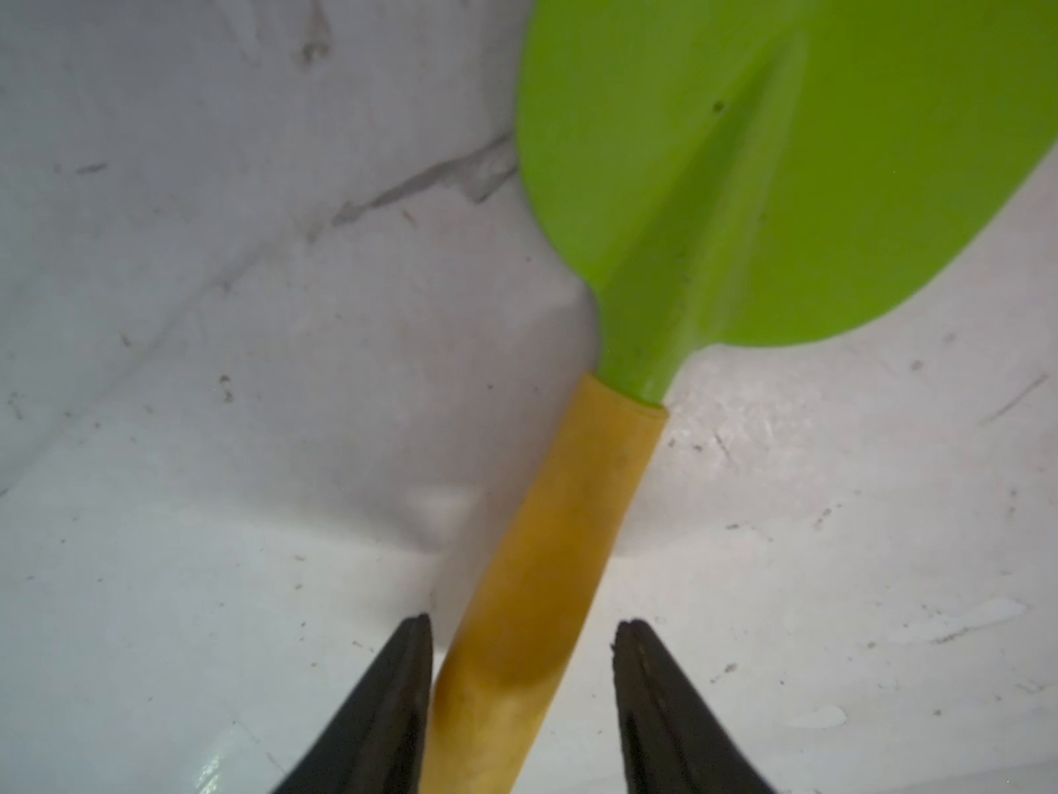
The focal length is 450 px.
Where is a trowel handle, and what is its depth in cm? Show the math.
Position in the image: (557, 535)
Edge pixels: (484, 575), (585, 619)
Apparent size = sqrt((585 - 484)^2 + (619 - 575)^2) = 110 px
Physical size ≈ 2.1 cm
Distance from the camera = focal length * physical size / apparent size = 450 * 2.1 / 110 = 8.6 cm
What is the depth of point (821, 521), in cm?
10.1
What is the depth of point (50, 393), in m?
0.09
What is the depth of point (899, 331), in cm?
8.1
